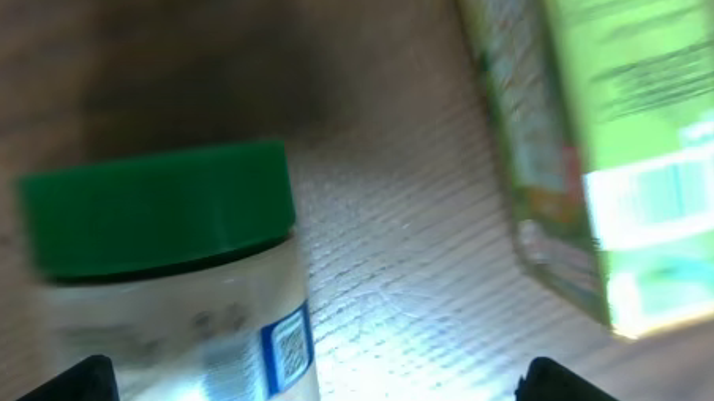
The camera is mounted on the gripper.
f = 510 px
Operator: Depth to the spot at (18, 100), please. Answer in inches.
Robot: 6.0 in
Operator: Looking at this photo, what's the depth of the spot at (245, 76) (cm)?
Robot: 16.0 cm
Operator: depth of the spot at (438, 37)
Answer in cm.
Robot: 16.7 cm
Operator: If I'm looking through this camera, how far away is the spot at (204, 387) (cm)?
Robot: 10.6 cm
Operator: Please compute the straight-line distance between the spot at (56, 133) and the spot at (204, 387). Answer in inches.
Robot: 4.0 in
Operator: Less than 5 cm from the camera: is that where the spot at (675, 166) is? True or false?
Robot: false
